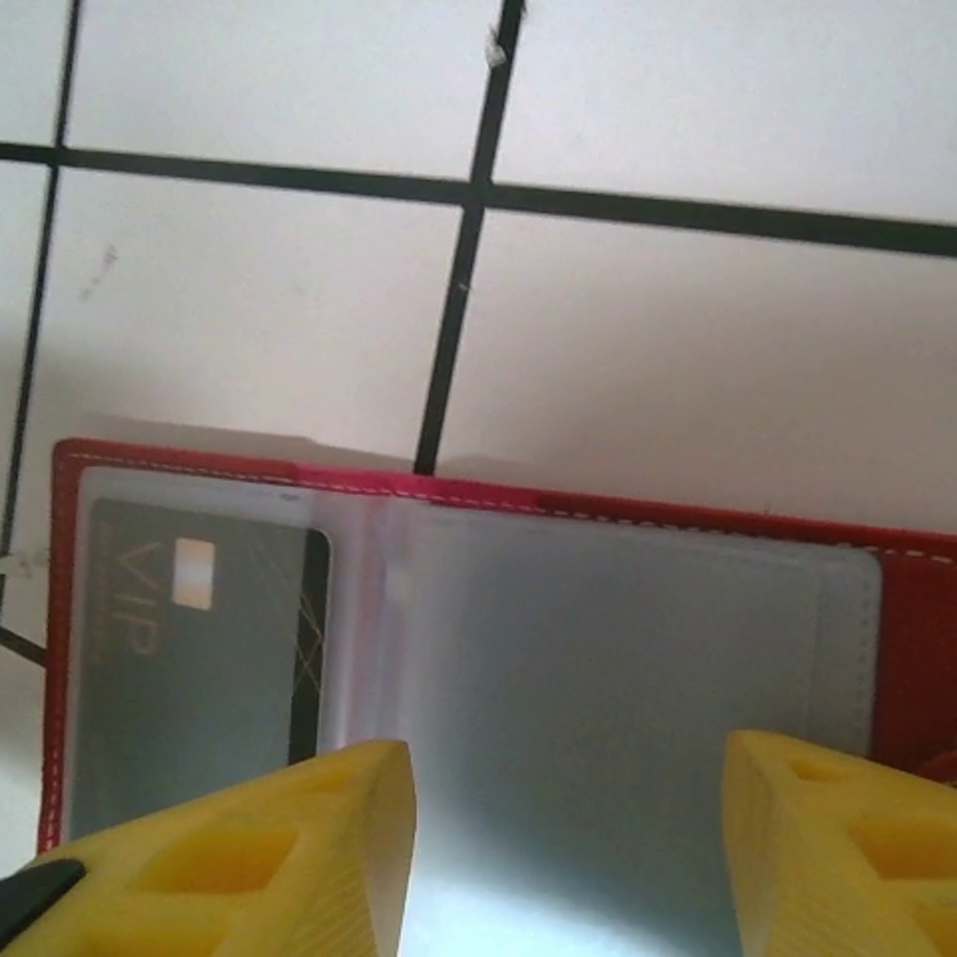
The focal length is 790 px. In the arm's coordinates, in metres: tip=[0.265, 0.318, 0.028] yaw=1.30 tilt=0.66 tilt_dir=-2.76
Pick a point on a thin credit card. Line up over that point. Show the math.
Thin credit card: at (204, 607)
Spot straight below the gripper: (610, 745)
Error right in the picture ≈ -0.070 m
Error up in the picture ≈ 0.017 m
Picture right, in the arm's axes = (cos(yaw), sin(yaw)) = (cos(1.30), sin(1.30)) = (0.267, 0.964)
Picture up, in the arm's axes = (-sin(yaw), cos(yaw)) = (-0.964, 0.267)
Move = error right * picture right + error up * picture up = -0.070 * (0.267, 0.964) + 0.017 * (-0.964, 0.267) = (-0.035, -0.063) m
Goal = tip + move = (0.265, 0.318) + (-0.035, -0.063) = (0.230, 0.255) m
Distance to move = sqrt((-0.035)^2 + (-0.063)^2) = 0.072 m
Lined up already (within 0.02 m)? 0.072 >= 0.02, so no
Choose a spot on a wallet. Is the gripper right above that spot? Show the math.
Wallet: at (563, 648)
Spot straight below the gripper: (610, 745)
Error right in the picture ≈ -0.007 m
Error up in the picture ≈ 0.013 m
Picture right, in the arm's axes = (cos(yaw), sin(yaw)) = (cos(1.30), sin(1.30)) = (0.267, 0.964)
Picture up, in the arm's axes = (-sin(yaw), cos(yaw)) = (-0.964, 0.267)
Move = error right * picture right + error up * picture up = -0.007 * (0.267, 0.964) + 0.013 * (-0.964, 0.267) = (-0.014, -0.003) m
Goal = tip + move = (0.265, 0.318) + (-0.014, -0.003) = (0.251, 0.315) m
Distance to move = sqrt((-0.014)^2 + (-0.003)^2) = 0.014 m
Lined up (within 0.02 m)? 0.014 < 0.02, so yes
